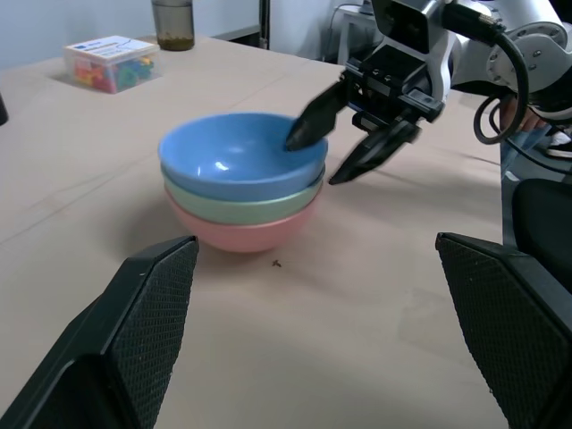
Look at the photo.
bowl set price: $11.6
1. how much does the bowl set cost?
The bowl set costs $11.6.
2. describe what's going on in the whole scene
Three nested bowls, blue, green and pink, sit on a pale table with another robot arm's dark gripper at the rim of the top one. Behind them are a clear box of colorful small items and a see-through container with something dark at the bottom. The dark jaws of the camera's own gripper show at the left and right edges.
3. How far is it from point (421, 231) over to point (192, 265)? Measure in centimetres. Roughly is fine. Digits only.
30
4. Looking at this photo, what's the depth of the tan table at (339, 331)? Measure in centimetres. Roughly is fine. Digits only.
26
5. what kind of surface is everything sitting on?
It's a smooth, light beige tabletop.
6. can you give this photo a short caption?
A robot gripper reaches toward a stack of colorful bowls on a table.
